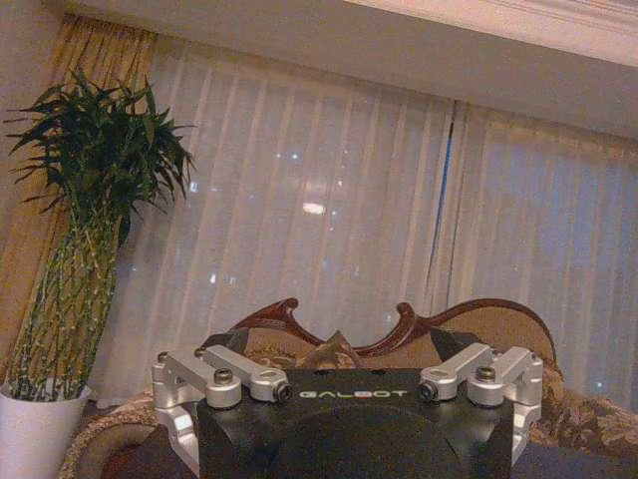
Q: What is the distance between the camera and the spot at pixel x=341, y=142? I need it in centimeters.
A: 264.9 cm
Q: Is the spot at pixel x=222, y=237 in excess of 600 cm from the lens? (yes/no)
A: No
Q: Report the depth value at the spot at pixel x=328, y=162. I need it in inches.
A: 103.6 in
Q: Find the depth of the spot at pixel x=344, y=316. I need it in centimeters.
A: 257.7 cm
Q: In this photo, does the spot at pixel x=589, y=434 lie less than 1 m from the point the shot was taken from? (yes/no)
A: No
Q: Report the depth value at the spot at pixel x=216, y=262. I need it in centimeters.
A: 253.5 cm
